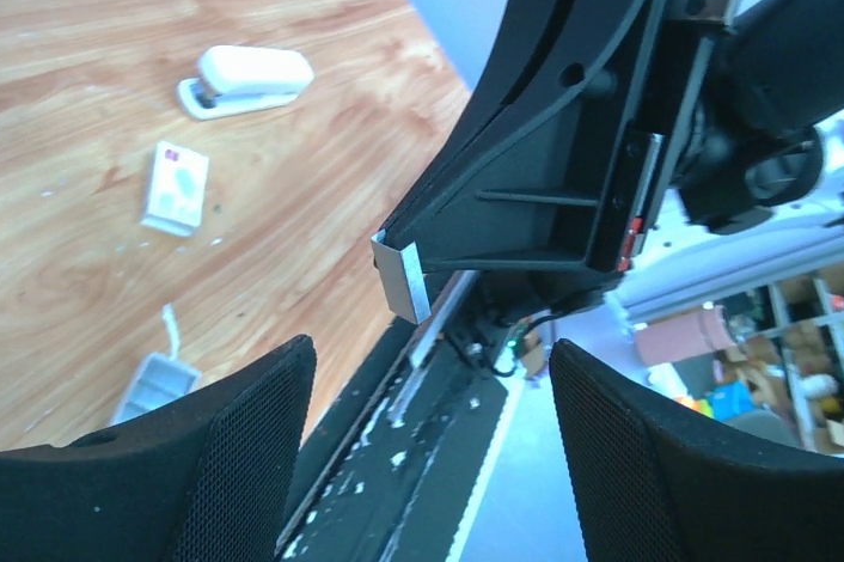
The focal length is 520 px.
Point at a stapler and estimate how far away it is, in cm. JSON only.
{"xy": [252, 78], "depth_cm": 36.1}
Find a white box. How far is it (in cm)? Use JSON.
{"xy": [175, 200], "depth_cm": 31.8}
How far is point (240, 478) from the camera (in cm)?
9.3
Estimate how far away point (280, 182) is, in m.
0.407
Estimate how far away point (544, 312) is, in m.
0.586
